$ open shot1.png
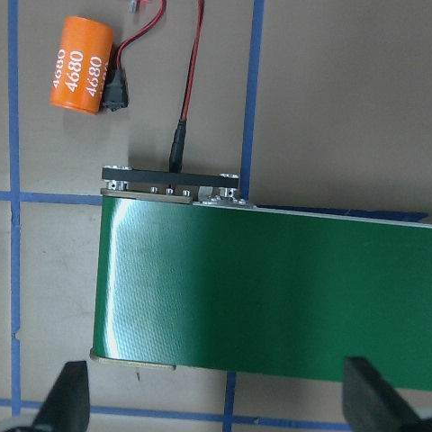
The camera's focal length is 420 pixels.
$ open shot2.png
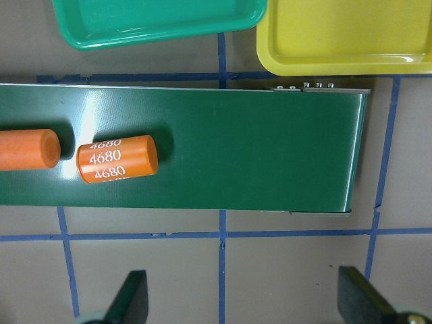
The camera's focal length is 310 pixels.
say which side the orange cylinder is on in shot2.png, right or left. left
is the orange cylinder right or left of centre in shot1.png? left
